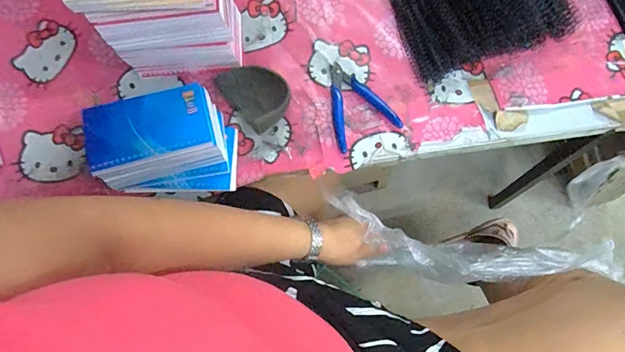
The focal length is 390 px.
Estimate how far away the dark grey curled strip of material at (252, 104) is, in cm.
49.4
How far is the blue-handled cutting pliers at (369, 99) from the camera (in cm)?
51.2
